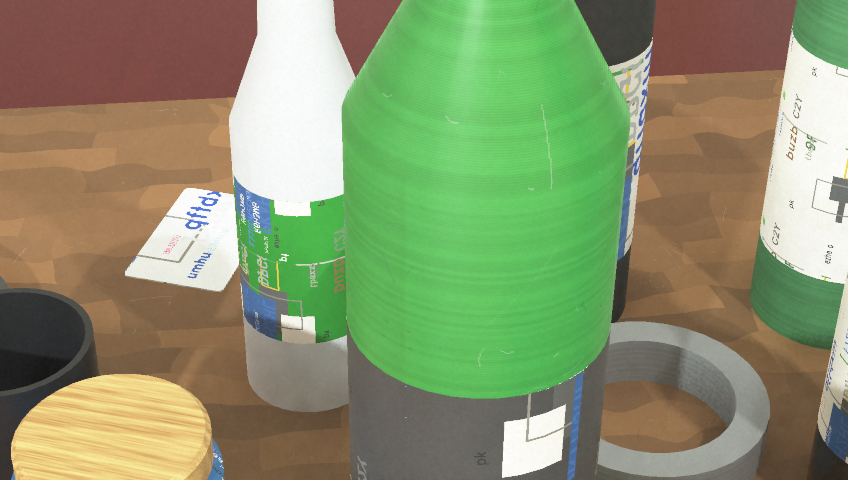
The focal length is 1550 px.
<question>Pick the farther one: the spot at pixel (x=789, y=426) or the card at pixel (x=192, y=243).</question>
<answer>card at pixel (x=192, y=243)</answer>
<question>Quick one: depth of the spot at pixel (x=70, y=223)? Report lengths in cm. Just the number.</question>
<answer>83.1</answer>
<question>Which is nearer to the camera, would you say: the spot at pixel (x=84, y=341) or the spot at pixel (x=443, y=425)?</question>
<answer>spot at pixel (x=443, y=425)</answer>
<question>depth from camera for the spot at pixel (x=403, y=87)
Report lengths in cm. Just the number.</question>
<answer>44.1</answer>
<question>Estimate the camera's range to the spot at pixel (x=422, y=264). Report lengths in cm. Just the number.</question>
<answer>45.5</answer>
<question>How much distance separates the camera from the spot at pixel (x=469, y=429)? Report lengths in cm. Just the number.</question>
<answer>48.6</answer>
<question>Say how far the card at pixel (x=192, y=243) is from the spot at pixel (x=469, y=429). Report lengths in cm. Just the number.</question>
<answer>36.1</answer>
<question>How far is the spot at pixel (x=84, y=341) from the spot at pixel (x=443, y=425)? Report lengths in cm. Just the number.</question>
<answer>19.2</answer>
